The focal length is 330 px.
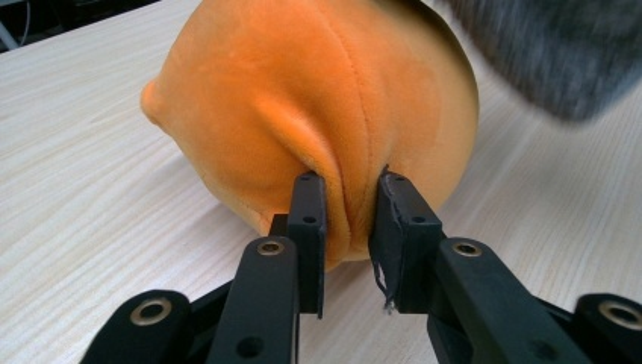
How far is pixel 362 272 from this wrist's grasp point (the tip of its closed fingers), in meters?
0.058

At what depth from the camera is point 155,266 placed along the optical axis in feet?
0.530

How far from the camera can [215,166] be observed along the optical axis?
0.102m

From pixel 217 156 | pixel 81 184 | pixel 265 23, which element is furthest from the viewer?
pixel 81 184

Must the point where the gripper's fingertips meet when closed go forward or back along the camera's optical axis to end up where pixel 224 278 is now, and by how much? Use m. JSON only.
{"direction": "forward", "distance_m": 0.043}

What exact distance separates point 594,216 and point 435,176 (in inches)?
5.12

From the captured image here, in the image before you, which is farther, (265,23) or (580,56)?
(580,56)

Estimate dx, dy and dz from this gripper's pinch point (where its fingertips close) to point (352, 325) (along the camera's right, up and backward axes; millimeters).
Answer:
(4, -54, -28)

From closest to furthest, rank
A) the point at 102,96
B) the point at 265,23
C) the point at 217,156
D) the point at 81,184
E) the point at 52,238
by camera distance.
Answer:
1. the point at 265,23
2. the point at 217,156
3. the point at 52,238
4. the point at 81,184
5. the point at 102,96

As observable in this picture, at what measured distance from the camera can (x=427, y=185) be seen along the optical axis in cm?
11.0

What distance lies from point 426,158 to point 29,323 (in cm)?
18.1

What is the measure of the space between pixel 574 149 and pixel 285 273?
22.9cm

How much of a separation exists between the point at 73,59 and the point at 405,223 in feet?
1.170

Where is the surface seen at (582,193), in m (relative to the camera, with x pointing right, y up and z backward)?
(0.150, -0.006, -0.187)

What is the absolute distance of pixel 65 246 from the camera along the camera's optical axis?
16.9cm

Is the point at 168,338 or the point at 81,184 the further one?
the point at 81,184

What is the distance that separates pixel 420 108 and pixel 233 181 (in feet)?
0.197

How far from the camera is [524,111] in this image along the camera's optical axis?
0.237 m

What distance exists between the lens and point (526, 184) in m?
0.192

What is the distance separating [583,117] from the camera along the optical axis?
5.10 inches

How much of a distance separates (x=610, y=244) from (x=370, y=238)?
0.486 ft

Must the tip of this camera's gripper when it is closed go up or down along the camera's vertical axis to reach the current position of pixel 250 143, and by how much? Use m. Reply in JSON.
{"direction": "up", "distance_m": 0.019}

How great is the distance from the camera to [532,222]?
175 mm

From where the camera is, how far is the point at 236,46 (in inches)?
3.41

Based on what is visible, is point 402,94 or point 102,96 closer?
point 402,94

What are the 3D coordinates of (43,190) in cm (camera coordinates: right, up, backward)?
(-16.6, -0.5, -19.5)

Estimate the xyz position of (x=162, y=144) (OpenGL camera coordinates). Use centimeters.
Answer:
(-10.6, 2.5, -22.0)
